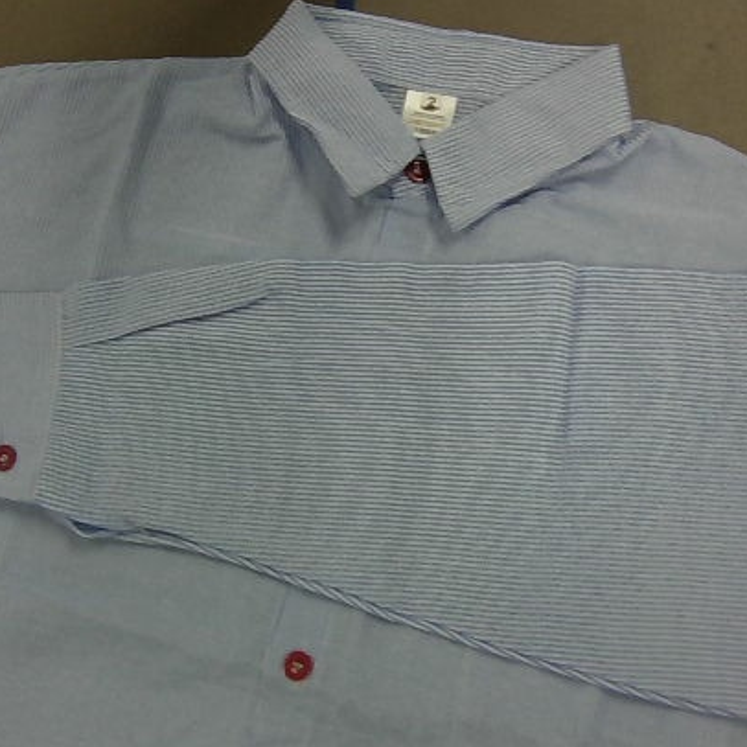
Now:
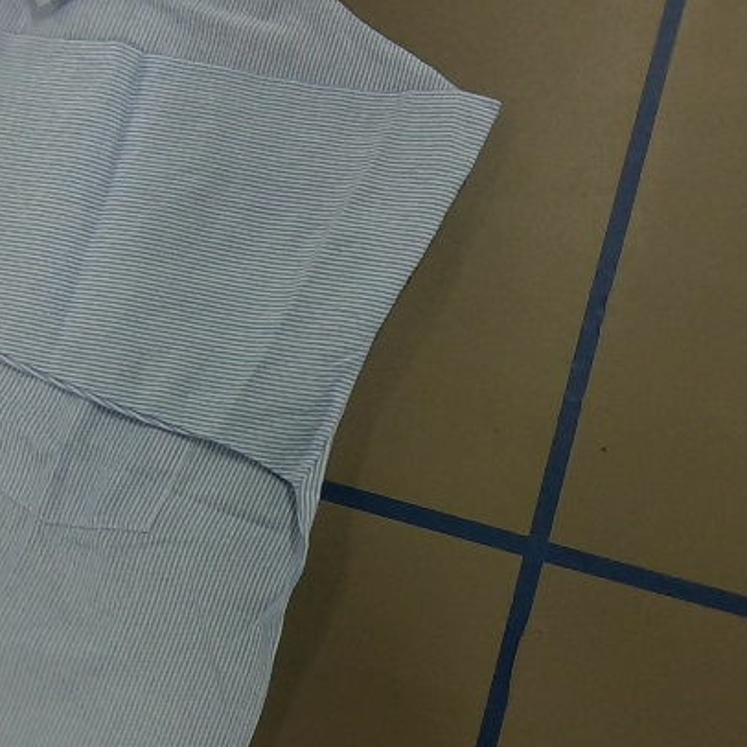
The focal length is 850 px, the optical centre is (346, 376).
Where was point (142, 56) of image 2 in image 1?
[578, 270]
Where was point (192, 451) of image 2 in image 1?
[735, 735]
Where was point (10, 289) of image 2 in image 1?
[477, 563]
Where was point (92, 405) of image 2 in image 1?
[603, 692]
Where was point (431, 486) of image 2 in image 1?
out of view
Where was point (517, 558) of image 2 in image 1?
out of view
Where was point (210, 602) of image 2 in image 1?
out of view
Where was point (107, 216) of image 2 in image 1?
[573, 461]
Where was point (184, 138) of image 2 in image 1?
[646, 359]
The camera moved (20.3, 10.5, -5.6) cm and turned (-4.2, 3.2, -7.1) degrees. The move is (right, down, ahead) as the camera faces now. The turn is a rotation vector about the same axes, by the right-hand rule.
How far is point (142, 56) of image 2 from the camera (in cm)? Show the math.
In image 1: (578, 270)
Lens distortion: small
With the camera's turn undone = (578, 270) rotated by (4.2, -3.2, 7.1) degrees = (545, 235)
Shift in x = 545 − 142 = 403 px
Pixels from centre = 545 − 346 = 199 px
Depth = (focal length × move right − pixels from centre × move ahead) / shift = (850 × 20.3 − 199 × (-5.6)) / 403 = (17255 − (-1114.4)) / 403 = 18369.4 / 403 = 45.6 cm
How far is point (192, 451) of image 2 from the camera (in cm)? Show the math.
In image 1: (735, 735)
Lens distortion: small
With the camera's turn undone = (735, 735) rotated by (4.2, -3.2, 7.1) degrees = (628, 697)
Shift in x = 628 − 192 = 436 px
Pixels from centre = 628 − 346 = 282 px
Depth = (focal length × move right − pixels from centre × move ahead) / shift = (850 × 20.3 − 282 × (-5.6)) / 436 = (17255 − (-1579.2)) / 436 = 18834.2 / 436 = 43.2 cm
